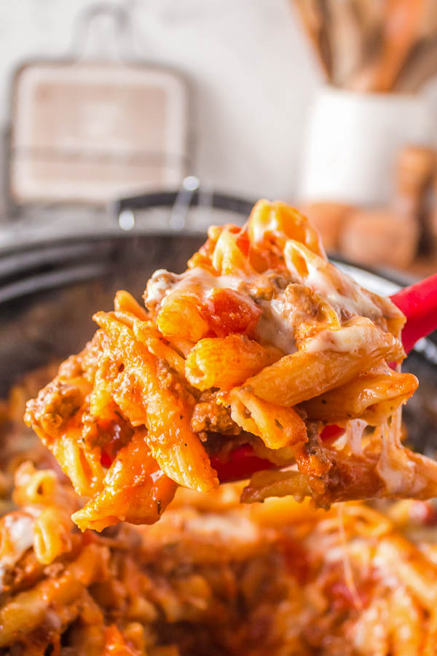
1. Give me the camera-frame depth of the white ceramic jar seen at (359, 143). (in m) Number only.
1.048
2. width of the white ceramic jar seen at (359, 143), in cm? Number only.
13.3
